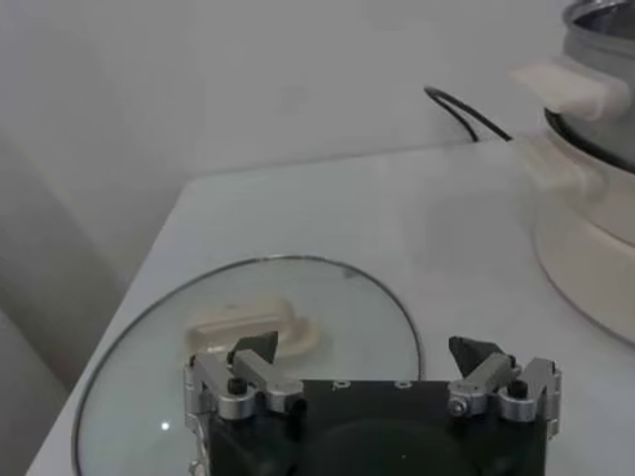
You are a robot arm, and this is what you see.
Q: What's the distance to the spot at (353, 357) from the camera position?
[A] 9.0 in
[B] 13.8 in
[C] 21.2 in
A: B
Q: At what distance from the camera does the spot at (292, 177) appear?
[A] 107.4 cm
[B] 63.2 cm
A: B
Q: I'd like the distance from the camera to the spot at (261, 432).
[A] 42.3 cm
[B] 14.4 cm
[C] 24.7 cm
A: B
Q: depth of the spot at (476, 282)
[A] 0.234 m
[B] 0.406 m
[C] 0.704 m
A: B
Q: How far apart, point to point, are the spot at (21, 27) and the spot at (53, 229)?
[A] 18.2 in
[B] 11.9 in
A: B
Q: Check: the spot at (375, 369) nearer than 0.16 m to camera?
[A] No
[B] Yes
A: A
